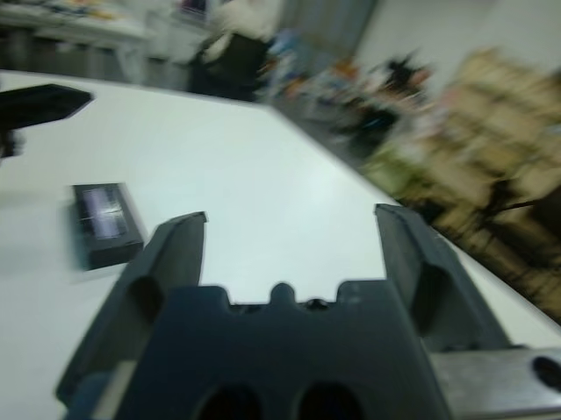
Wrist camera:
From the camera, how far is point (474, 167) in m? -> 2.29 metres.
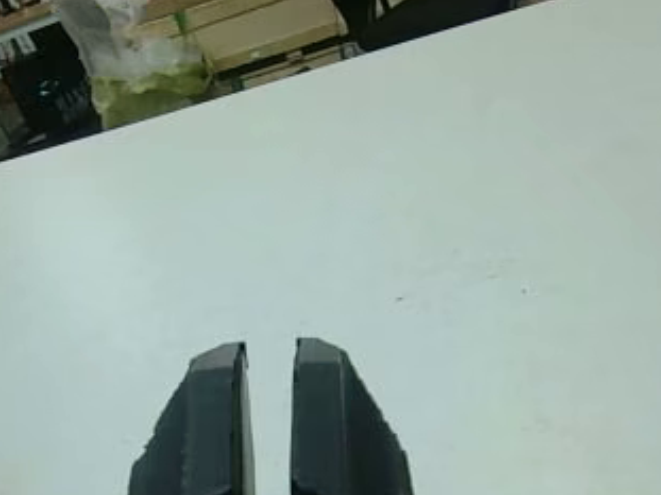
From the camera, how far is point (358, 35) in m? -> 2.32 metres.
